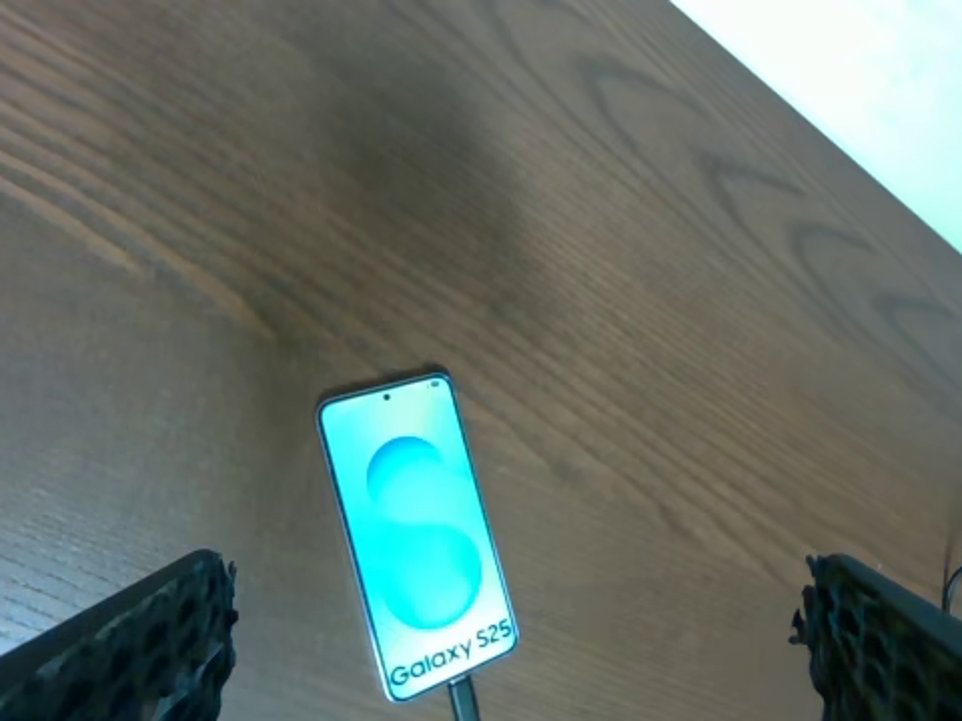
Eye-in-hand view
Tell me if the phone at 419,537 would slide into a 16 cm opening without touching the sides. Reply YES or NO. YES
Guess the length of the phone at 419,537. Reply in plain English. Around 14.6 cm long.
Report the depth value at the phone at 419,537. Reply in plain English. About 31.5 cm.
